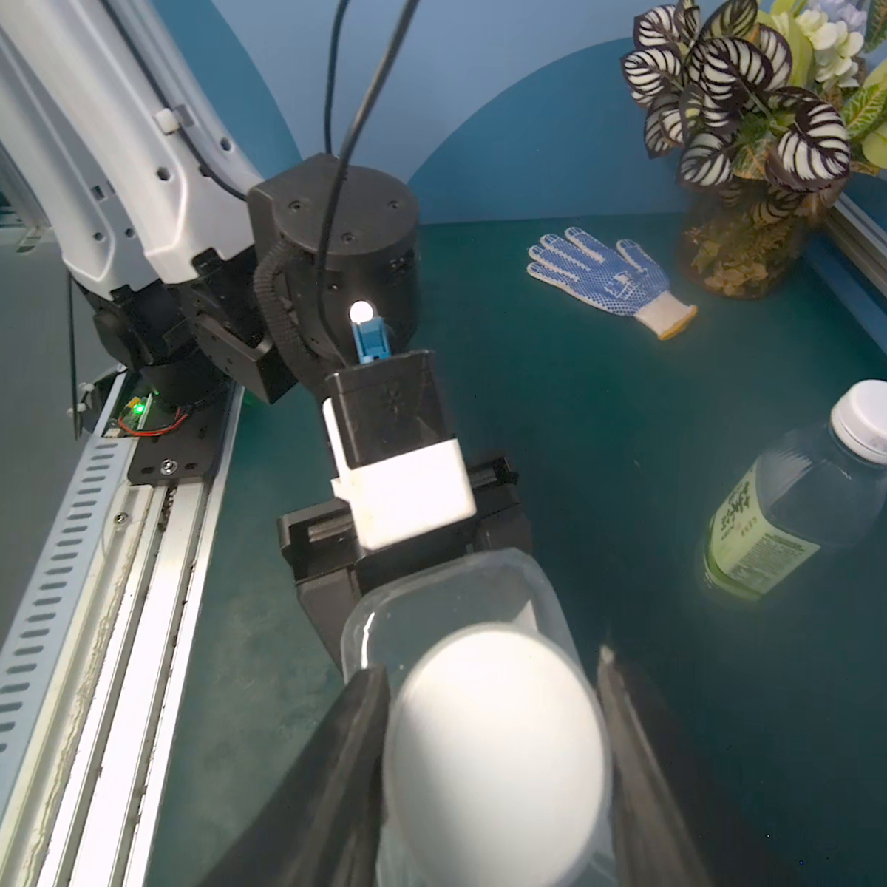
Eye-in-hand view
Please report the distance between the lens and the white cap at <882, 423>.
Answer: Looking through the camera, the white cap at <882, 423> is about 256 millimetres away.
Please report the distance between the lens and the slim bottle at <803, 506>.
Answer: Looking through the camera, the slim bottle at <803, 506> is about 296 millimetres away.
What's the lateral misalignment of the slim bottle at <803, 506> relative to the jaws?
Answer: To be in line with the slim bottle at <803, 506>, the fingertips should slide 184 millimetres to the right.
Lateral offset, tool tip to the white cap at <882, 423>?
Answer: The lateral shift required before the jaws line up with the white cap at <882, 423> is 200 millimetres to the right.
